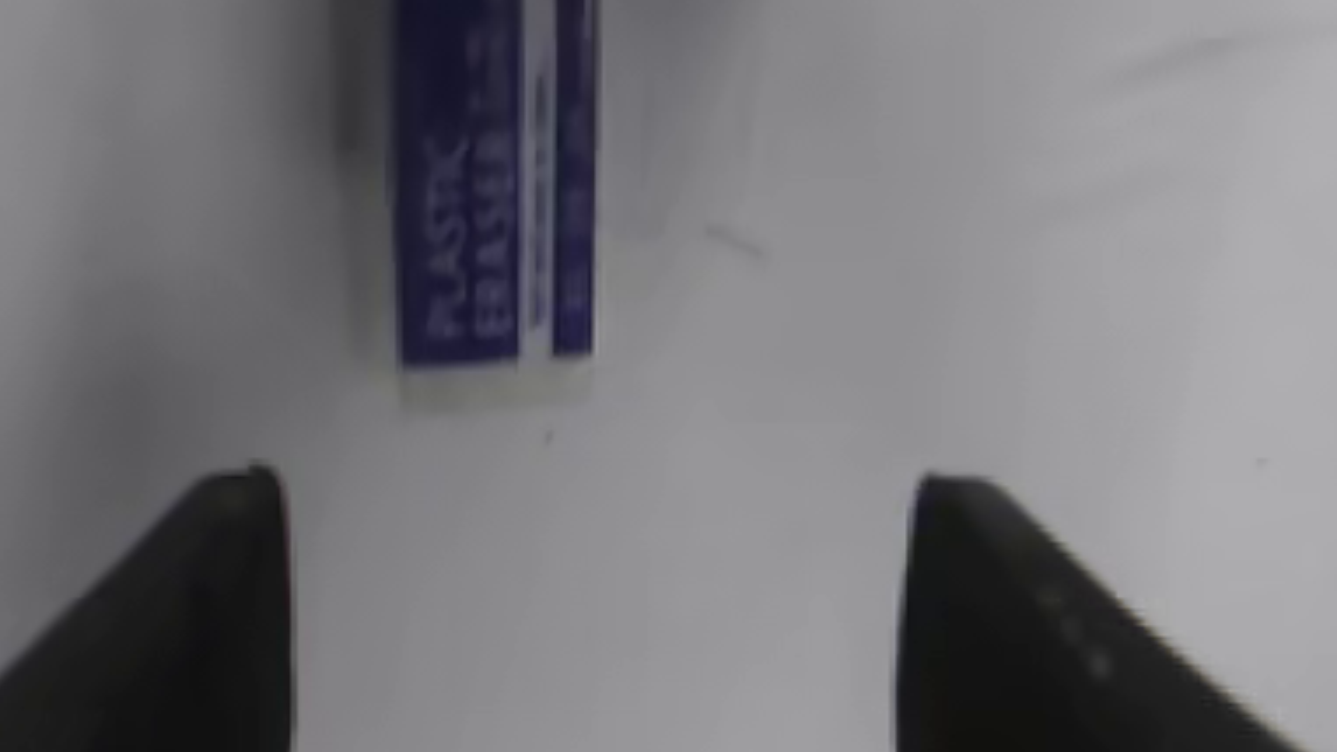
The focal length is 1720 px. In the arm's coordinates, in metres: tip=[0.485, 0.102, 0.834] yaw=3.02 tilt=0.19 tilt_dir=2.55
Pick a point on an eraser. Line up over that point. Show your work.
Eraser: pixel (481, 148)
Spot straight below the gripper: (495, 241)
Gap right in the image ≈ -0.001 m
Gap up in the image ≈ 0.010 m
Image right, in the arm's axes = (cos(yaw), sin(yaw)) = (cos(3.02), sin(3.02)) = (-0.993, 0.121)
Image up, in the arm's axes = (-sin(yaw), cos(yaw)) = (-0.121, -0.993)
Move = gap right * image right + gap up * image up = -0.001 * (-0.993, 0.121) + 0.010 * (-0.121, -0.993) = (0.000, -0.010) m
New position = tip + move = (0.485, 0.102) + (0.000, -0.010) = (0.485, 0.092) m
Distance to move = sqrt(0.000^2 + (-0.010)^2) = 0.010 m
Already lined up (within 0.02 m)? 0.010 < 0.02, so yes
